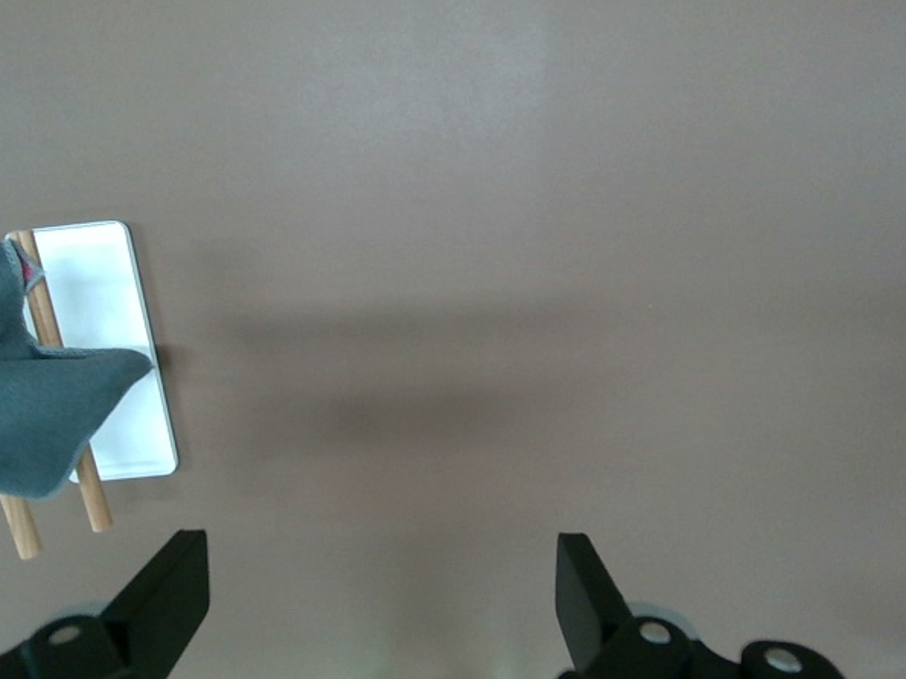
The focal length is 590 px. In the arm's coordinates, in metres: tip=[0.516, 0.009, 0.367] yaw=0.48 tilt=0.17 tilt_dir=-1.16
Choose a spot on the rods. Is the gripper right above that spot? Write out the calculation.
Rods: pixel (93, 504)
Where the gripper would land: (416, 284)
Offset right in the picture ≈ -0.257 m
Offset up in the picture ≈ -0.151 m
Picture right, in the arm's axes = (cos(yaw), sin(yaw)) = (cos(0.48), sin(0.48)) = (0.887, 0.462)
Picture up, in the arm's axes = (-sin(yaw), cos(yaw)) = (-0.462, 0.887)
Move = offset right * picture right + offset up * picture up = -0.257 * (0.887, 0.462) + (-0.151) * (-0.462, 0.887) = (-0.158, -0.253) m
Target = tip + move = (0.516, 0.009) + (-0.158, -0.253) = (0.358, -0.244) m
Length of the move = sqrt((-0.158)^2 + (-0.253)^2) = 0.298 m
Lined up (within 0.02 m)? 0.298 >= 0.02, so no
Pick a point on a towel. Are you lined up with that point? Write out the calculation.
Towel: pixel (8, 390)
Where the gripper would land: (416, 284)
Offset right in the picture ≈ -0.252 m
Offset up in the picture ≈ -0.028 m
Picture right, in the arm's axes = (cos(yaw), sin(yaw)) = (cos(0.48), sin(0.48)) = (0.887, 0.462)
Picture up, in the arm's axes = (-sin(yaw), cos(yaw)) = (-0.462, 0.887)
Move = offset right * picture right + offset up * picture up = -0.252 * (0.887, 0.462) + (-0.028) * (-0.462, 0.887) = (-0.211, -0.141) m
Target = tip + move = (0.516, 0.009) + (-0.211, -0.141) = (0.305, -0.132) m
Length of the move = sqrt((-0.211)^2 + (-0.141)^2) = 0.254 m
Lined up (within 0.02 m)? 0.254 >= 0.02, so no
